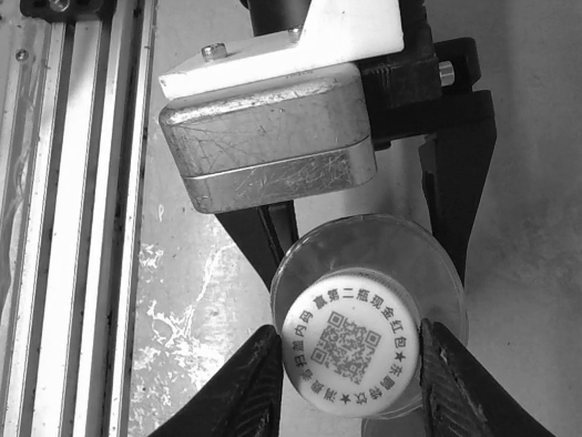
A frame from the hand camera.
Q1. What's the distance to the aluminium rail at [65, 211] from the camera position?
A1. 12.0 inches.

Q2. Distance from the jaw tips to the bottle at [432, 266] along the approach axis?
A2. 1.6 inches.

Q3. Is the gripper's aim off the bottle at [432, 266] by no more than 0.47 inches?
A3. No.

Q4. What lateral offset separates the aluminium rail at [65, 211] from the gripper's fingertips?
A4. 7.9 inches to the left.

